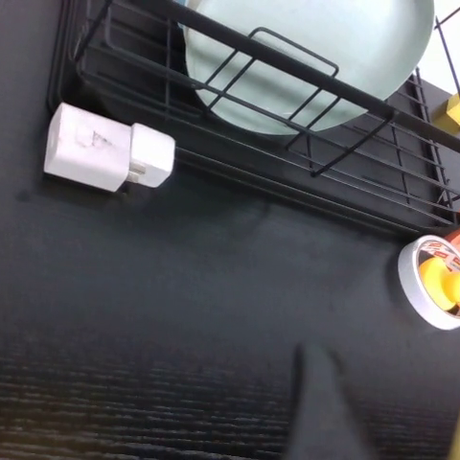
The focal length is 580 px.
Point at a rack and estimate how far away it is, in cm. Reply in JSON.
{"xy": [372, 170], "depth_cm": 60.8}
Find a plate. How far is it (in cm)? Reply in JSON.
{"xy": [375, 38], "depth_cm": 46.9}
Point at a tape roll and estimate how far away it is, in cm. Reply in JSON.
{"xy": [427, 246], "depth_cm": 59.1}
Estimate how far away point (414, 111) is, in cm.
71.4
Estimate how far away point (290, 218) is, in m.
0.533
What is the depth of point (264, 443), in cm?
40.9
